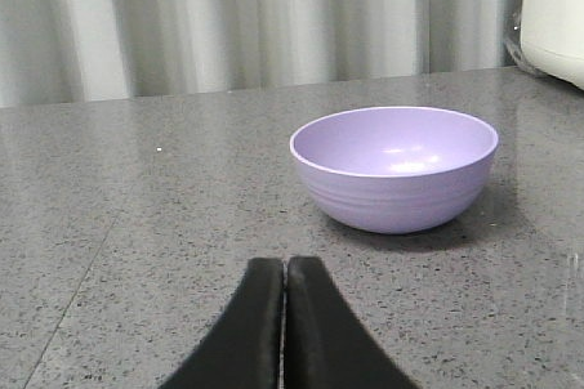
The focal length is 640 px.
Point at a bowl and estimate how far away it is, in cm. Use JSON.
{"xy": [380, 161], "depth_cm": 48.0}
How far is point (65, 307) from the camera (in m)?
0.37
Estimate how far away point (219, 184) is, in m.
0.52
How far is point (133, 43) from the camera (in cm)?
81.5
